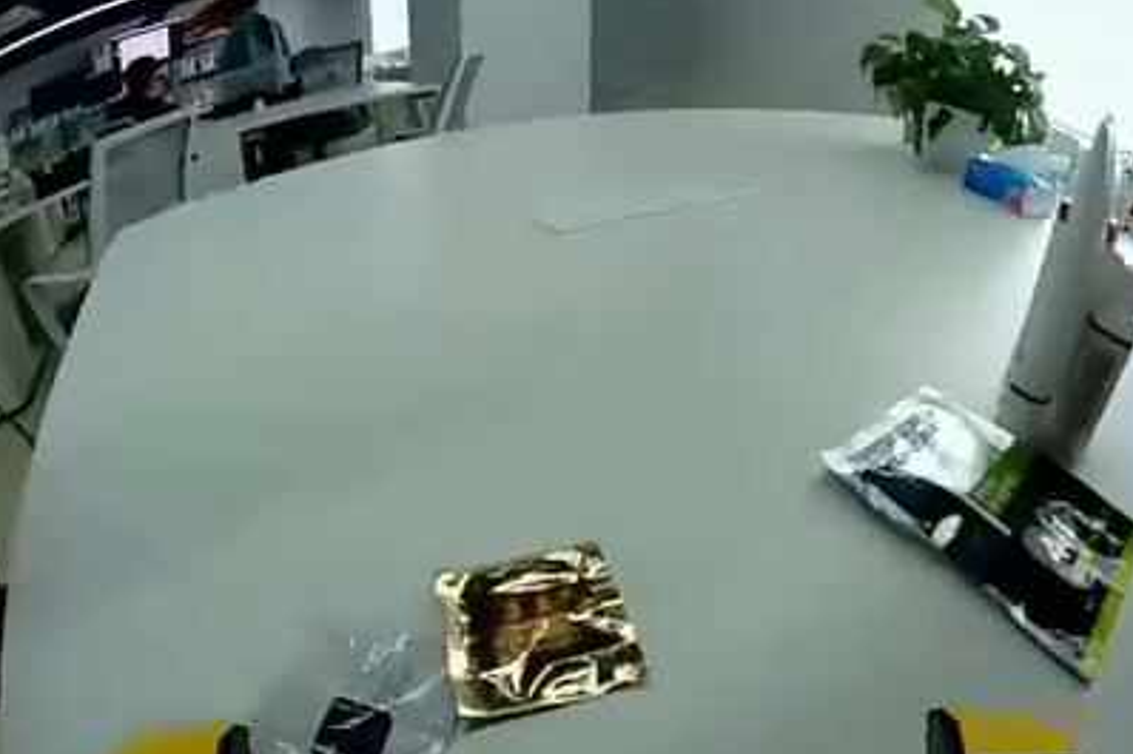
Question: With pixel columns counted from the left edge, is the centre column minus the potted plant at x=955, y=69's column negative or positive?
a: positive b: negative
Answer: b

Question: From the camera's view, would pushing the gold sachet at x=536, y=633 on its left side make it slide toward the tall white tube at x=1068, y=305?
a: no b: yes
Answer: b

Question: Suppose a person claims the tall white tube at x=1068, y=305 is farther from the lens than the potted plant at x=955, y=69. Is that person wrong or right?
a: wrong b: right
Answer: a

Question: To shift a digital zoom from framing the gold sachet at x=536, y=633 to framing the tall white tube at x=1068, y=305, which horizontal direction must the view pan in the image, left or right?
a: left b: right
Answer: b

Question: At a constant speed, which of the tall white tube at x=1068, y=305 or the potted plant at x=955, y=69 would the camera reach sooner if heading straight for it?
a: the potted plant b: the tall white tube
Answer: b

